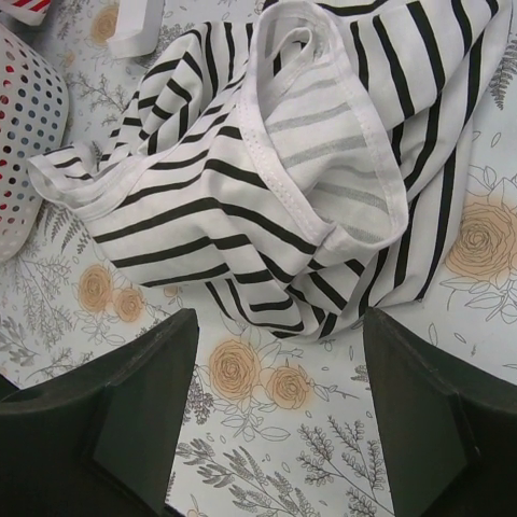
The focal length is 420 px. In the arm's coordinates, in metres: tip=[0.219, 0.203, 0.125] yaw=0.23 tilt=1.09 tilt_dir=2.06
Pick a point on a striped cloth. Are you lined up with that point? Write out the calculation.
Striped cloth: pixel (281, 169)
Where the gripper would land if lowered straight down: (355, 321)
Gap right in the picture ≈ -0.010 m
Gap up in the picture ≈ 0.064 m
Picture right, in the arm's axes = (cos(yaw), sin(yaw)) = (cos(0.23), sin(0.23)) = (0.974, 0.228)
Picture up, in the arm's axes = (-sin(yaw), cos(yaw)) = (-0.228, 0.974)
Move = gap right × picture right + gap up × picture up = -0.010 × (0.974, 0.228) + 0.064 × (-0.228, 0.974) = (-0.024, 0.060) m
Target = tip + move = (0.219, 0.203) + (-0.024, 0.060) = (0.195, 0.263) m
Length of the move = √((-0.024)² + 0.060²) = 0.065 m
Lined up (within 0.02 m)? 0.065 ≥ 0.02, so no
